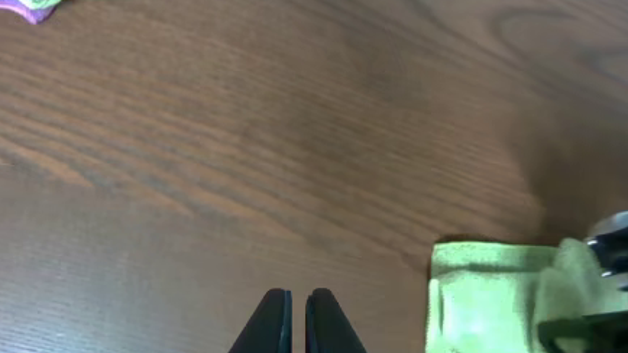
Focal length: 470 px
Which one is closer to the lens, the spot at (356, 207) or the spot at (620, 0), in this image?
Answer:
spot at (356, 207)
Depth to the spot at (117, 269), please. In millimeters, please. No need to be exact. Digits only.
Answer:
326
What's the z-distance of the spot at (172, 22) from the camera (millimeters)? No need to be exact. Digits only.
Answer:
365
